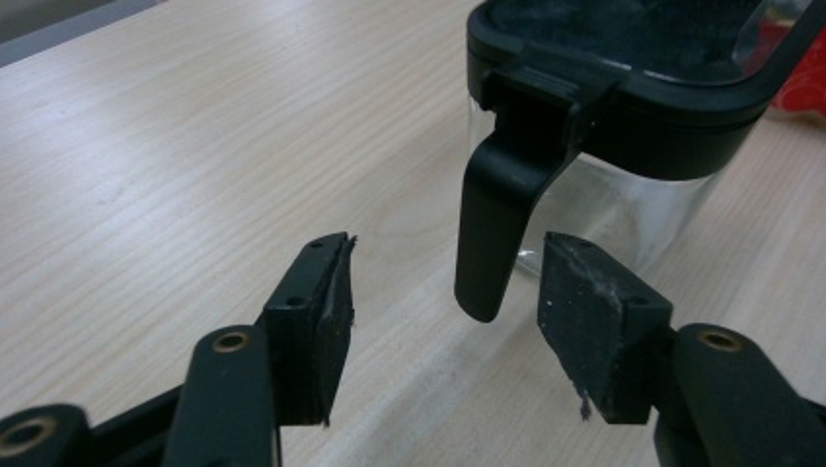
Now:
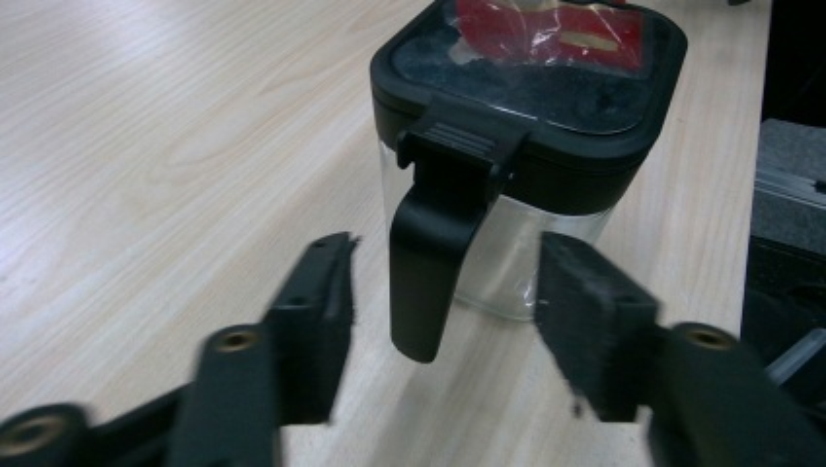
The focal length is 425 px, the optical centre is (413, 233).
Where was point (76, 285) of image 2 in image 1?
hidden
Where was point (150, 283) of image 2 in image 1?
[376, 409]
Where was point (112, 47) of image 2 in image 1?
[324, 85]
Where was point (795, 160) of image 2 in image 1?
out of view
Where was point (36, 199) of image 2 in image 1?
[254, 264]
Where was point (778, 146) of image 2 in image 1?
out of view
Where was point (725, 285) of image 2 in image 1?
out of view
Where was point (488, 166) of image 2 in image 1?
on the gripper
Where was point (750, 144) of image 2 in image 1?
out of view
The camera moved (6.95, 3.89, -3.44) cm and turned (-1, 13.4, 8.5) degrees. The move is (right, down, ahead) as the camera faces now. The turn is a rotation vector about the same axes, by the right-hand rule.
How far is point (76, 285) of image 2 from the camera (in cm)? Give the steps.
In image 1: hidden, so can't triangulate
Depth by eye ≈ 16.7 cm
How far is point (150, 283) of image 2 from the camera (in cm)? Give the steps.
In image 1: (376, 409)
Lens distortion: small
Without the rotation = (376, 409) rotated by (1, -13.4, -8.5) degrees = (300, 419)
Shift in x = 300 − 150 = 150 px
Pixels from centre = 300 − 413 = -113 px
Depth = (focal length × move right − pixels from centre × move ahead) / shift = (425 × 6.95 − (-113) × (-3.44)) / 150 = (2953.75 − 388.72) / 150 = 2565.03 / 150 = 17.1 cm
